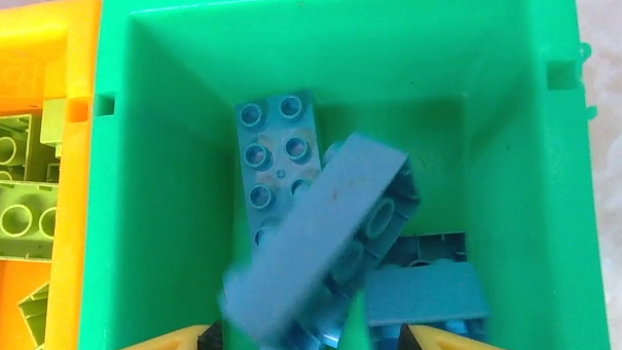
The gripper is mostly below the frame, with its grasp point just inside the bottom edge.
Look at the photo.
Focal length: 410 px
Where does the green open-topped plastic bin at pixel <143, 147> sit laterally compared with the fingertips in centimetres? left: 4.7 centimeters
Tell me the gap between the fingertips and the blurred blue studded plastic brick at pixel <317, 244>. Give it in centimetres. 3.1 centimeters
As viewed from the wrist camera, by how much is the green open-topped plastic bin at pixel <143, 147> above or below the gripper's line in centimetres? up: 3.4 centimeters
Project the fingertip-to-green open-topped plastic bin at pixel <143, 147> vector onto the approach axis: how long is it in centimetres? 4.0 centimeters
